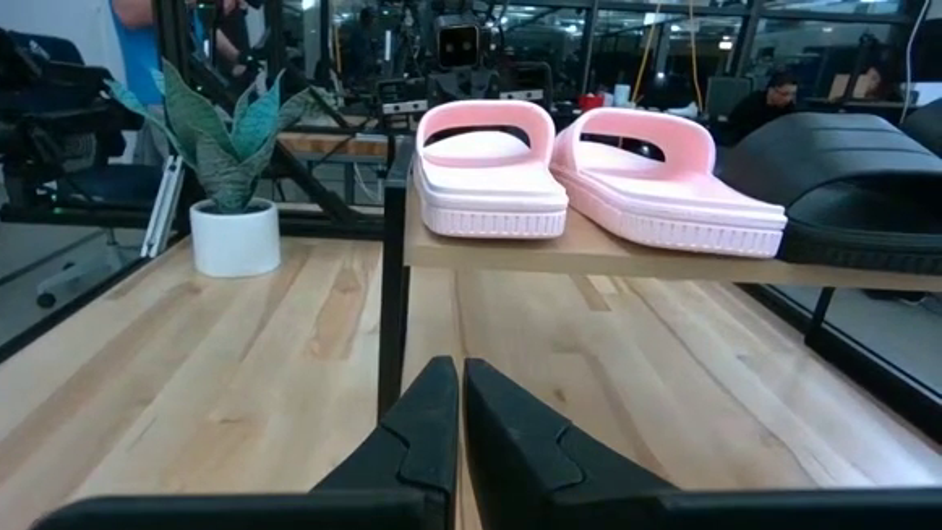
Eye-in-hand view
gripper-frame offset to the black slide at 832,164 in inches?
right by 8.0 inches, up by 0.8 inches, forward by 7.1 inches
Tell me the horizontal and vertical moves to align the end effector with the pink slide at 655,201. (Unit: inches)
right by 4.2 inches, up by 0.2 inches
Give the depth of the pink slide at 655,201 relative to the camera. (Unit: inches)
10.3 inches
Is the pink strap at 475,112 left or right of the gripper, and by how much in inches?
right by 1.1 inches
How far to go forward till I'm level with the pink strap at 475,112 in inches?
11.5 inches
To aim straight at the pink strap at 475,112, how far up or down in the tool frame should the gripper travel in inches?
up by 1.7 inches
